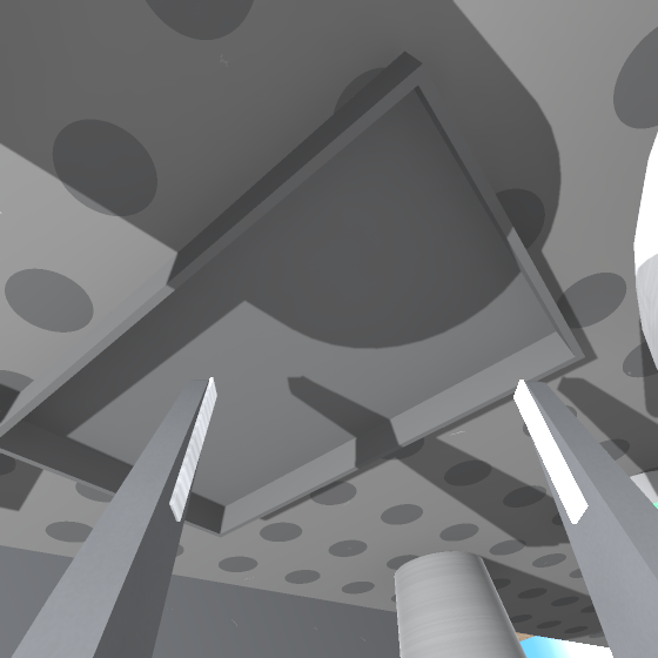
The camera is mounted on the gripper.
Q: Which is at a greater distance from the camera, pixel (x=429, y=425) or the tray at (x=311, y=319)? Tell me briefly.
A: Pixel (x=429, y=425), by depth.
Q: Which one is more distant from the lens: pixel (x=485, y=499) or pixel (x=69, y=101)? Tell me briefly.
A: Probably pixel (x=485, y=499).
Q: I want to know how far pixel (x=346, y=479) is from the camera. No need to be exact. Tell me briefly.
A: 20 cm or so.
Q: Say whether pixel (x=472, y=529) is located less than 13 cm from the camera that shot this.
A: No
Q: Is it the case that pixel (x=424, y=387) is closer to the camera than pixel (x=59, y=169)?
A: No
Q: how far apart the tray at (x=311, y=319) and pixel (x=472, y=529)
No need to be exact. Tell me briefly.
A: Somewhere around 19 cm.
